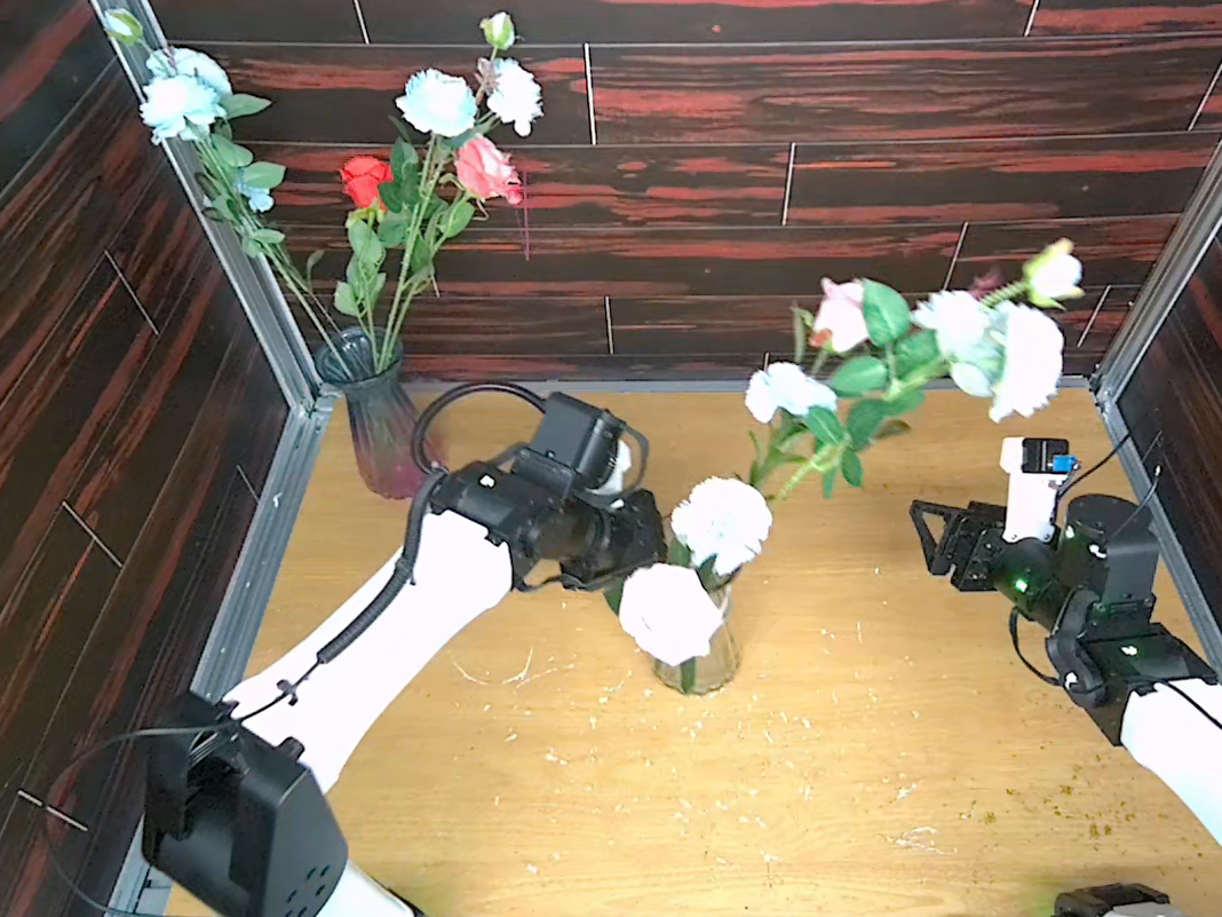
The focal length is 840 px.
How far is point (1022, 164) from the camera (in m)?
0.973
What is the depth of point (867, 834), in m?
0.840
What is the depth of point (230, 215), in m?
0.858
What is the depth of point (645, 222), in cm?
102.6
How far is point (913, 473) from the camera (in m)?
1.129
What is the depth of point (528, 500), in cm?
57.2
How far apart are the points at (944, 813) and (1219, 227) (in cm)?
77.2
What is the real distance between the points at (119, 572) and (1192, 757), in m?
0.953
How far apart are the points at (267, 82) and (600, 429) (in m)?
0.597
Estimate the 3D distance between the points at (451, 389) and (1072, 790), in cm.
74.1
